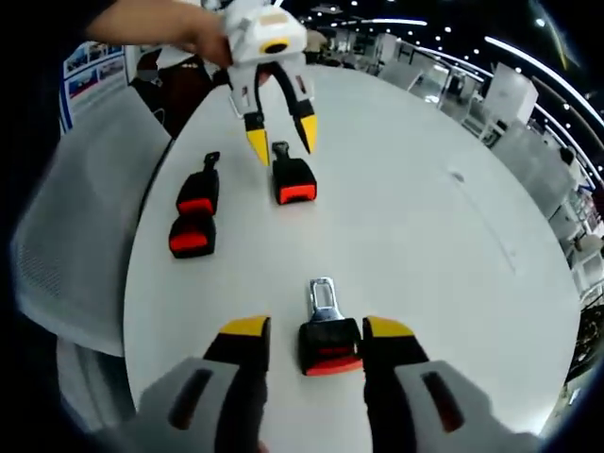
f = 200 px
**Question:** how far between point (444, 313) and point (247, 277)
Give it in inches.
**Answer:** 8.5 in

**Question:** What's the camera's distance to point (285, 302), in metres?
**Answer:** 0.174 m

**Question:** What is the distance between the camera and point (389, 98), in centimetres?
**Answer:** 70.3 cm

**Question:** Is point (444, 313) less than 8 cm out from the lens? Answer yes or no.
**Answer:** no

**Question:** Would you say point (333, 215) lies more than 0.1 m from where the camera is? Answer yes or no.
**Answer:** yes

